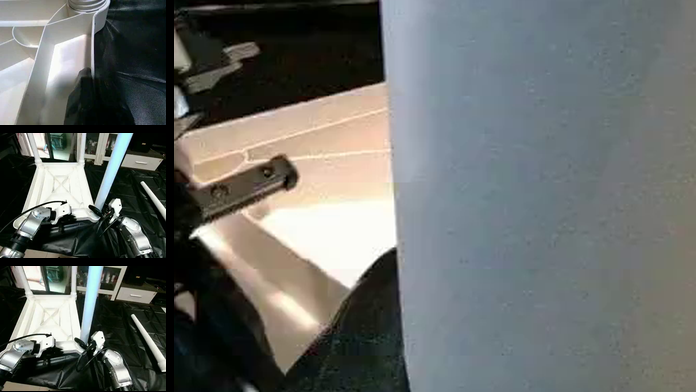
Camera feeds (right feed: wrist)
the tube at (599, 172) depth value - 46 mm
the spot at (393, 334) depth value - 72 mm
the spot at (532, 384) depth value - 57 mm
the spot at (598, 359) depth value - 55 mm
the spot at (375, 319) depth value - 75 mm
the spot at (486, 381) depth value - 59 mm
